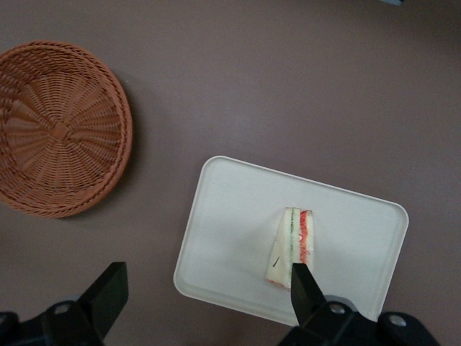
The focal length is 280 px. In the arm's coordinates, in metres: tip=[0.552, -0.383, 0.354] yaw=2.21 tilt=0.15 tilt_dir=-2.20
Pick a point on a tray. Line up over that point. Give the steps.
Tray: pixel (242, 197)
Going straight down, the gripper lands at: (233, 201)
Gap right in the picture ≈ 0.016 m
Gap up in the picture ≈ 0.007 m
Picture right, in the arm's axes = (cos(yaw), sin(yaw)) = (cos(2.21), sin(2.21)) = (-0.597, 0.803)
Picture up, in the arm's axes = (-sin(yaw), cos(yaw)) = (-0.803, -0.597)
Move = gap right · picture right + gap up · picture up = 0.016 · (-0.597, 0.803) + 0.007 · (-0.803, -0.597) = (-0.015, 0.009) m
Target = tip + move = (0.552, -0.383) + (-0.015, 0.009) = (0.537, -0.374) m
Length of the move = √((-0.015)² + 0.009²) = 0.017 m
Lined up already (within 0.02 m)? 0.017 < 0.02, so yes
